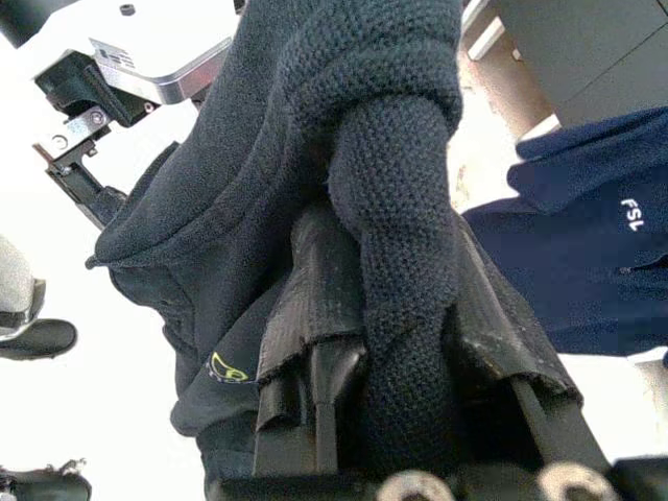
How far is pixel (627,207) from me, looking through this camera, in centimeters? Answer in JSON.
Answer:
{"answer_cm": 43.9}
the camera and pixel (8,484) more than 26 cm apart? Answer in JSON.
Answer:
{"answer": true}
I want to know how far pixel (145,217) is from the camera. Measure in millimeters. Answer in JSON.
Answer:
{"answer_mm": 136}
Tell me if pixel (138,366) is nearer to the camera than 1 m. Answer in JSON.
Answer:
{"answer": true}
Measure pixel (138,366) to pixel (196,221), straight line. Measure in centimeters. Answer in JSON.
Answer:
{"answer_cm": 73.7}
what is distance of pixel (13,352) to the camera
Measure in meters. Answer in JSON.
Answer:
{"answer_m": 0.668}
